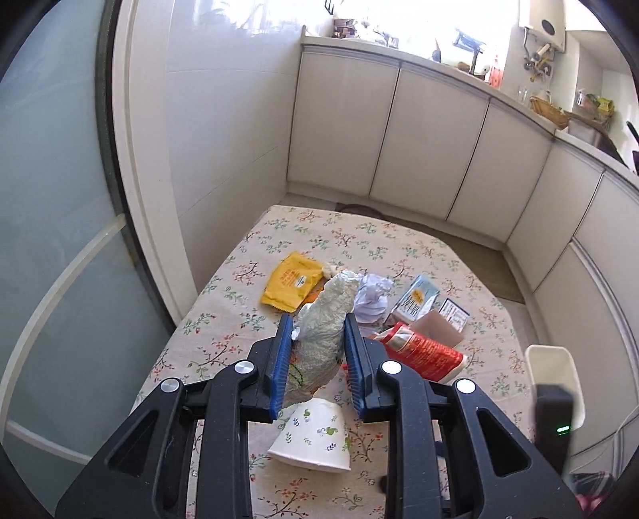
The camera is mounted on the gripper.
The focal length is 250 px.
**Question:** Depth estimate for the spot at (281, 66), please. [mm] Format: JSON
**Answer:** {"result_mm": 634}

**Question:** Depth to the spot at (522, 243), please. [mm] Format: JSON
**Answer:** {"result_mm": 885}

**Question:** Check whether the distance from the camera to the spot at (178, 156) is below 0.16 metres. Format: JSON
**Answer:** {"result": false}

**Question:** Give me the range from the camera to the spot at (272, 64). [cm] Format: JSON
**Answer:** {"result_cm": 57.6}

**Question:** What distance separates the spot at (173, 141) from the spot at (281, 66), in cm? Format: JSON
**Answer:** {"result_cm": 54.2}

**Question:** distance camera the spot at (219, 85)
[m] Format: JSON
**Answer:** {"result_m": 0.407}

